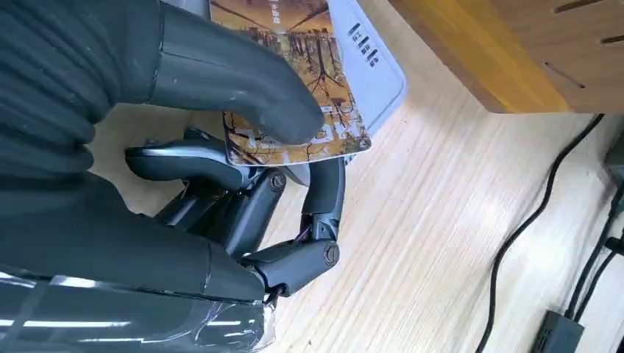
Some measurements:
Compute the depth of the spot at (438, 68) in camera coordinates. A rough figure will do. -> From the lens, the spot at (438, 68) is about 22 cm away.
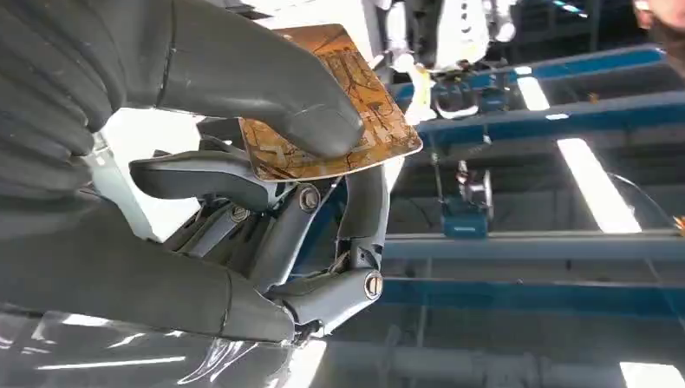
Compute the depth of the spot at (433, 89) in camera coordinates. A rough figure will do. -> From the lens, the spot at (433, 89) is about 198 cm away.
